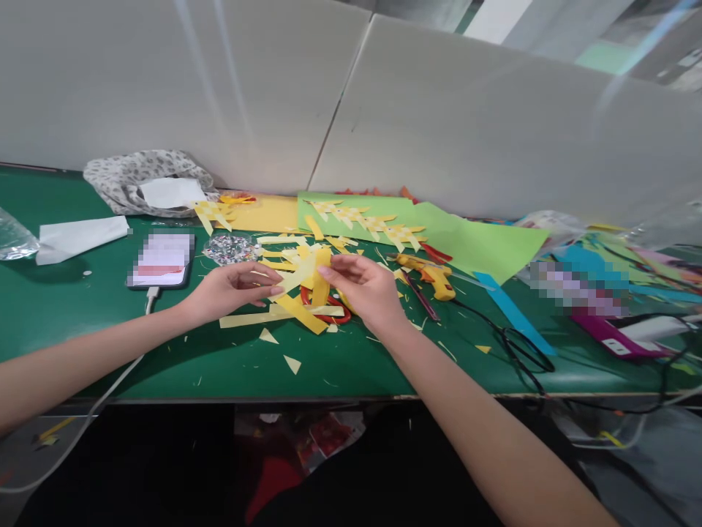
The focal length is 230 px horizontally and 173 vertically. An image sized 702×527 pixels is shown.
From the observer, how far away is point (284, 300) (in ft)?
0.901

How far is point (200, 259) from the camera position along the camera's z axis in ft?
1.071

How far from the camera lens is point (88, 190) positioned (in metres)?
0.422

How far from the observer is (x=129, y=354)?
6.57 inches

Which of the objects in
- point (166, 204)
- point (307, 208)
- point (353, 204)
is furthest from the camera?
point (353, 204)

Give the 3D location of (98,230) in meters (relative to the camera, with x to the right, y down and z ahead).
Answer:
(-0.423, -0.076, 0.284)

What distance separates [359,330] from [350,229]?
30.6cm

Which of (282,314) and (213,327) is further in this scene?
(282,314)

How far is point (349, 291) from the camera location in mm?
266

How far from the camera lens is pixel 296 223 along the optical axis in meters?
0.499

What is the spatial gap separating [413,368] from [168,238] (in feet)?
1.411

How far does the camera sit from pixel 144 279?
0.254 m

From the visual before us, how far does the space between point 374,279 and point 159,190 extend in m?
0.442

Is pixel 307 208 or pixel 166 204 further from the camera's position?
pixel 307 208

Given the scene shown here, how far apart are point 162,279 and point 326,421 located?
2.922 ft

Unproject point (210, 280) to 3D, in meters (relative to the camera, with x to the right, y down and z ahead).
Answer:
(-0.149, 0.024, 0.220)

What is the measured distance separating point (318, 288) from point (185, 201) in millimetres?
352

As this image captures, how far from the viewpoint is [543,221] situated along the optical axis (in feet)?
2.020

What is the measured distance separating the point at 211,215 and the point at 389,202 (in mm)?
467

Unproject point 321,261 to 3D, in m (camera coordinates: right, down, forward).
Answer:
(-0.035, -0.003, 0.278)

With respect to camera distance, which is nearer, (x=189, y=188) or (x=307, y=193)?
(x=189, y=188)

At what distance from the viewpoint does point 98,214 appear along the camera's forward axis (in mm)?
470

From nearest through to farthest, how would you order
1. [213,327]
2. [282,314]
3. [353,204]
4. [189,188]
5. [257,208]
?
[213,327], [282,314], [189,188], [257,208], [353,204]
